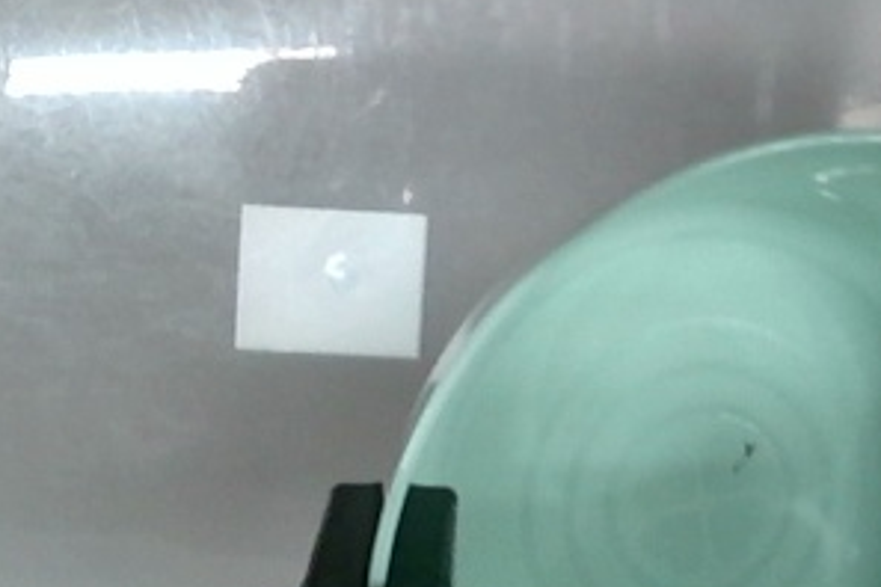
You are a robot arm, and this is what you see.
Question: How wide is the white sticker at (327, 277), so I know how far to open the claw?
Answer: 45 millimetres.

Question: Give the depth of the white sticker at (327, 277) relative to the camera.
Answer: 280 millimetres.

